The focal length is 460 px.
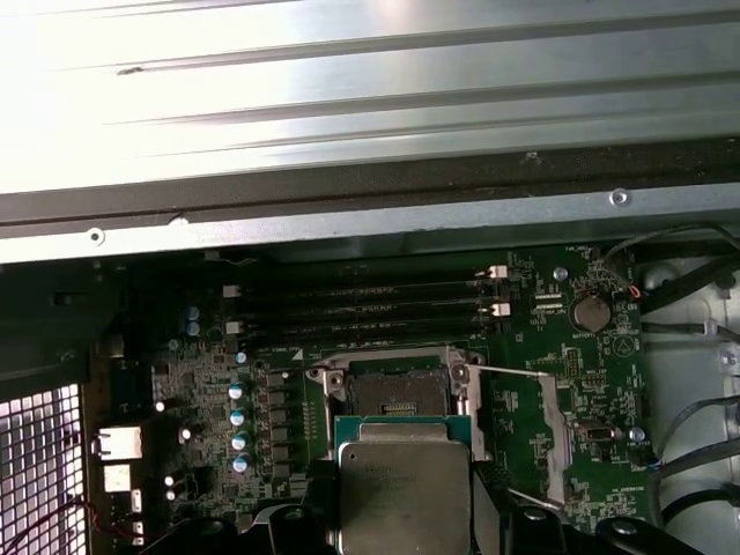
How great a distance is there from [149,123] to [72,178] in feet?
0.208

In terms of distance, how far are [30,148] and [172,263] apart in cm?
16.1

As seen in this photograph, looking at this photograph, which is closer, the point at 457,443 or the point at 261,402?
the point at 457,443

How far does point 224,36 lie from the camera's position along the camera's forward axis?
0.297 metres

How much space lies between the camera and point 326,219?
0.119 m

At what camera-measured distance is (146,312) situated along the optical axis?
271 mm

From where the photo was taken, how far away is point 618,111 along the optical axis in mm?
289

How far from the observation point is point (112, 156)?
0.975ft

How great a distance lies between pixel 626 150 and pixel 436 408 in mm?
181

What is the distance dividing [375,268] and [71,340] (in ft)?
0.510

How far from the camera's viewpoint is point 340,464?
14.3 centimetres

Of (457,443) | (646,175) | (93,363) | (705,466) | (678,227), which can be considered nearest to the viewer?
(646,175)

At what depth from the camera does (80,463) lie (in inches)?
9.09

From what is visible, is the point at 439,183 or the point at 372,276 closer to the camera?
the point at 439,183

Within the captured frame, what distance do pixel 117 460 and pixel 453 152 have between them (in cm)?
26.4

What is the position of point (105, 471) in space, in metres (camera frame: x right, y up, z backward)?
(-0.140, -0.099, -0.239)

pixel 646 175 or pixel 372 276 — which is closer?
pixel 646 175

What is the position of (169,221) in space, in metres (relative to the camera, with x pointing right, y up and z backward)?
(-0.053, 0.016, -0.120)

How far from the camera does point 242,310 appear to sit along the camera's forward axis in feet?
0.854

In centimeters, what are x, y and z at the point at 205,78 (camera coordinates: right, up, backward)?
(-10.8, 13.4, -29.6)

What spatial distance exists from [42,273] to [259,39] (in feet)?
0.674

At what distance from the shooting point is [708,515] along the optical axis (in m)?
0.264

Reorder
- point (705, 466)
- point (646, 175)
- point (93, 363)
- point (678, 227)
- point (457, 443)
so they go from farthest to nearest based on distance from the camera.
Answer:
1. point (705, 466)
2. point (93, 363)
3. point (678, 227)
4. point (457, 443)
5. point (646, 175)
